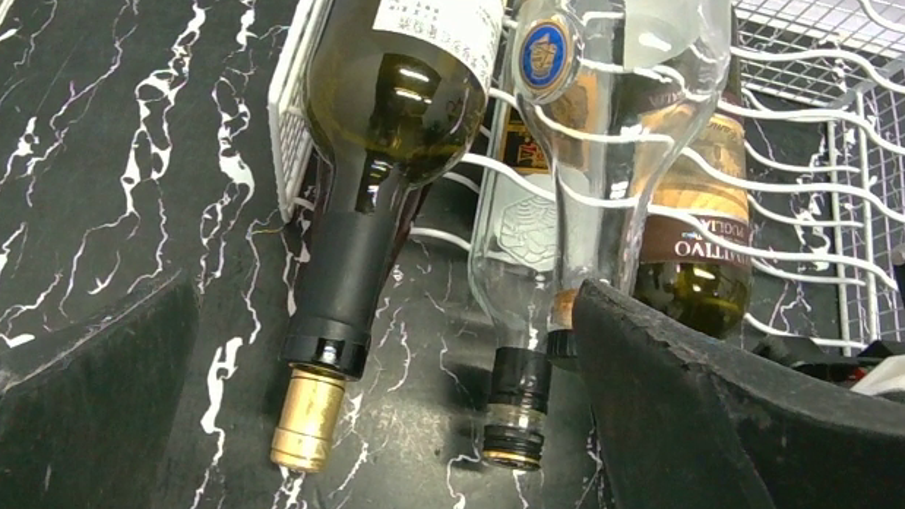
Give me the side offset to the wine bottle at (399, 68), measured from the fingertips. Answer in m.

right 0.006 m

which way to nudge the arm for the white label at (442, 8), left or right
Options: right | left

right

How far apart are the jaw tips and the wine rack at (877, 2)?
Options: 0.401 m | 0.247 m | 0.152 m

0.401 m

